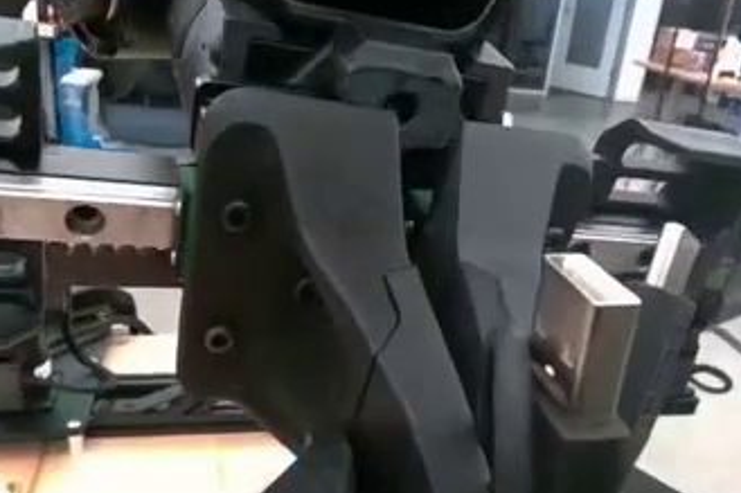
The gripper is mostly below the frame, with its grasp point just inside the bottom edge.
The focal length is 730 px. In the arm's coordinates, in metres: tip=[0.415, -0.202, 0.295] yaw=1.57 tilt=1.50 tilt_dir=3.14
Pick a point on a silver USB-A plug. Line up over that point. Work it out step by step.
Silver USB-A plug: pixel (591, 336)
Where the gripper would land: (461, 471)
Error right in the image ≈ 0.008 m
Error up in the image ≈ -0.017 m, ignoring height (the point only appears above the landing spot because of the viewpoint)
Image right, in the arm's axes = (cos(yaw), sin(yaw)) = (cos(1.57), sin(1.57)) = (0.001, 1.000)
Image up, in the arm's axes = (-sin(yaw), cos(yaw)) = (-1.000, 0.001)
Move = error right × image right + error up × image up = 0.008 × (0.001, 1.000) + (-0.017) × (-1.000, 0.001) = (0.017, 0.008) m
New position = tip + move = (0.415, -0.202) + (0.017, 0.008) = (0.432, -0.194) m
Length of the move = √(0.017² + 0.008²) = 0.019 m
Lined up to begin with (within 0.02 m)? 0.019 < 0.02, so yes
